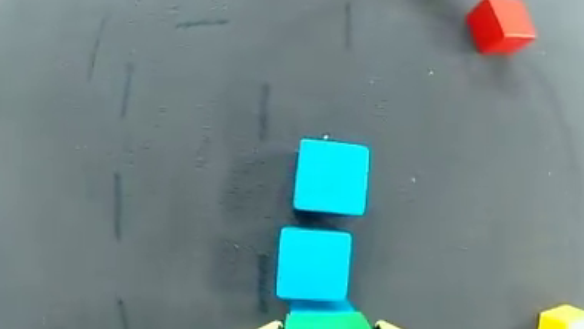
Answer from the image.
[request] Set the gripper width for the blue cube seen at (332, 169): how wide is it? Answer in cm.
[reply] 3.0
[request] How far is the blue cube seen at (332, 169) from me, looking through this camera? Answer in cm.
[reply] 13.7
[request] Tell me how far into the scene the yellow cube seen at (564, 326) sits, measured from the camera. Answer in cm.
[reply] 15.4
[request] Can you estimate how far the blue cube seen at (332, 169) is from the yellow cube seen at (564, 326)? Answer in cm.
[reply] 17.6
